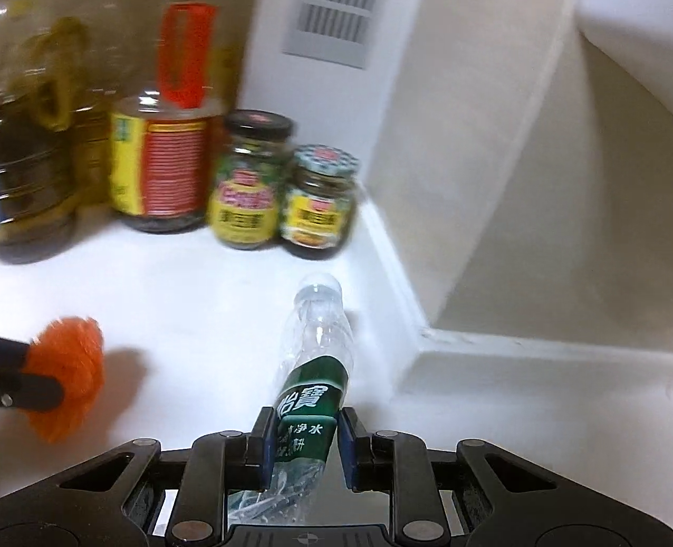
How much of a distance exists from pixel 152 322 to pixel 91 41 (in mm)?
292

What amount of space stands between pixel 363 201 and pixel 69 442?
12.61 inches

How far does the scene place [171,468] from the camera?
7.5 cm

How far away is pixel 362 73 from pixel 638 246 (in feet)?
0.933

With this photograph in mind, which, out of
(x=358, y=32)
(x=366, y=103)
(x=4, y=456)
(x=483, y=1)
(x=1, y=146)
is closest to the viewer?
(x=4, y=456)

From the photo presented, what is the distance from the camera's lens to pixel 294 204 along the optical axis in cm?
34.7

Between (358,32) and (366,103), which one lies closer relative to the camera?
(358,32)

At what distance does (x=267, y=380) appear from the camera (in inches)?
9.67

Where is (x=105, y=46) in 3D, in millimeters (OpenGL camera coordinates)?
(-220, 236, -292)

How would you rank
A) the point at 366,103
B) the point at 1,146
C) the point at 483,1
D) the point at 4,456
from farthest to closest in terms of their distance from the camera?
the point at 366,103
the point at 1,146
the point at 483,1
the point at 4,456

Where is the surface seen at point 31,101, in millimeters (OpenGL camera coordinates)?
(-242, 151, -226)

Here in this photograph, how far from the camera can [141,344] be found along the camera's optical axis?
24.3 centimetres

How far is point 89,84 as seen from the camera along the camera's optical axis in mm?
295

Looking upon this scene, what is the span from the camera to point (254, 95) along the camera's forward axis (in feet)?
1.146

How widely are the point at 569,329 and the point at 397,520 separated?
0.815 ft

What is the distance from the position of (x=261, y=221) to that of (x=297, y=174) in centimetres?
5.2

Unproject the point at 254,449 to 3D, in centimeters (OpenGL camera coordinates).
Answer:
(-2.0, -4.3, -8.9)

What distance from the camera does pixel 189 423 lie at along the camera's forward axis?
204mm

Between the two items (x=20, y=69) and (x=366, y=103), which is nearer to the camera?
(x=20, y=69)

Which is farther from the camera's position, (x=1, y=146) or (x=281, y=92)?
(x=281, y=92)

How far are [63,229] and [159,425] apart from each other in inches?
8.78

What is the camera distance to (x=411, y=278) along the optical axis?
0.888 feet

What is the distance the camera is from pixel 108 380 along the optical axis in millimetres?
213
